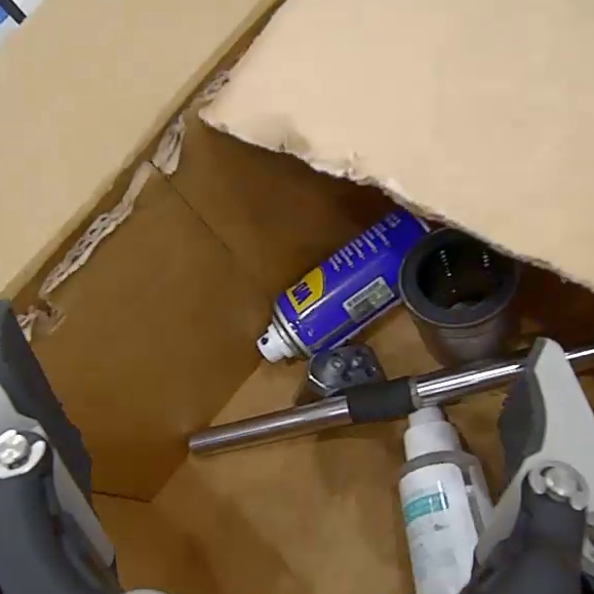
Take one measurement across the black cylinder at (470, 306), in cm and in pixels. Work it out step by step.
Real span ≈ 5.5 cm
Edge pixels: (399, 277), (514, 325)
Span in pixels = sqrt((514 - 399)^2 + (325 - 277)^2) = 125 px
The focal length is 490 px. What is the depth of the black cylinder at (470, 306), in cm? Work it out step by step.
Distance = focal length * real span / span in pixels = 490 * 5.5 / 125 = 21.6 cm
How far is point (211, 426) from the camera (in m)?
0.308
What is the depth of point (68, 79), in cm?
22.2
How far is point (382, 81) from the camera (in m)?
0.164
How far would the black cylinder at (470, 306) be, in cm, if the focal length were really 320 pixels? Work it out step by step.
Distance = focal length * real span / span in pixels = 320 * 5.5 / 125 = 14.1 cm
